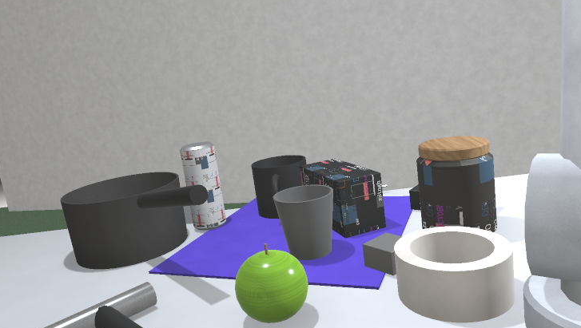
Distance of the mug at (275,179) from the lens, in meters?
0.695 meters
For my depth test, please say which of point (157,309) and the can at (208,176) is the farther object.
the can at (208,176)
How distant is the cup at (306,219) from point (503,233), in meters?
0.246 meters
Depth of the cup at (306,219) from the viewer, in meters?
0.545 meters
need distance the mug at (275,179) to the can at (208,176)
(Unit: meters)
0.105 meters
